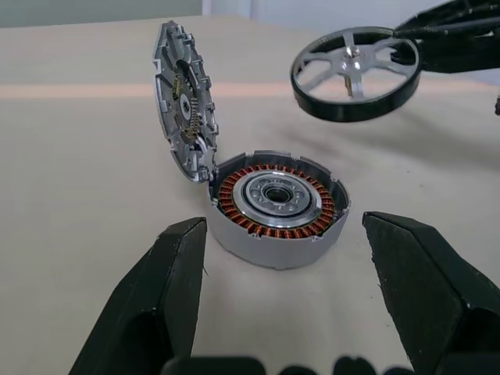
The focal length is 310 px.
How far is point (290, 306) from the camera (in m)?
0.140
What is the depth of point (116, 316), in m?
0.061
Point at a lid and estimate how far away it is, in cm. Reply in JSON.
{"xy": [186, 107], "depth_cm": 14.6}
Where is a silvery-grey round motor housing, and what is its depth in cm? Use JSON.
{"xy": [278, 207], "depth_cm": 15.7}
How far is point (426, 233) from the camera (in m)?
0.077
